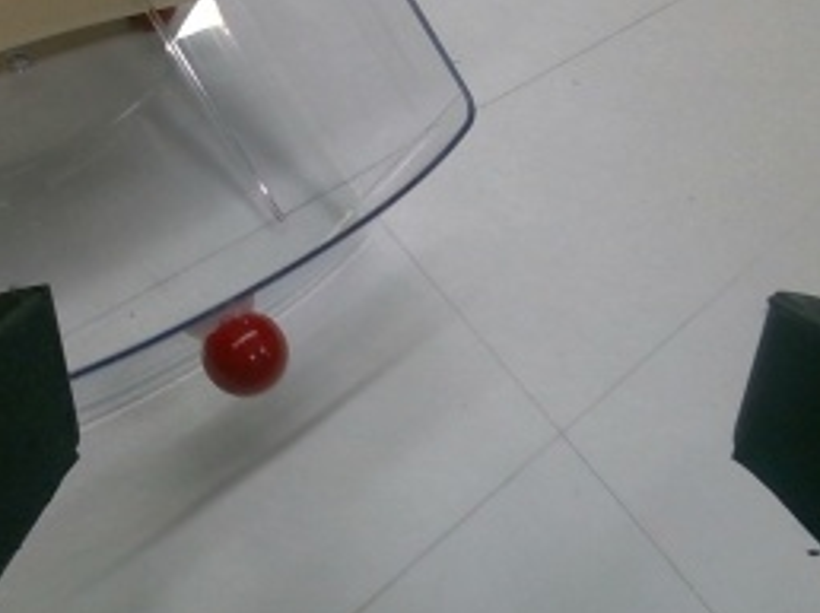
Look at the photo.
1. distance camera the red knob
About 5.3 inches.
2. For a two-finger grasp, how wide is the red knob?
About 0.6 inches.
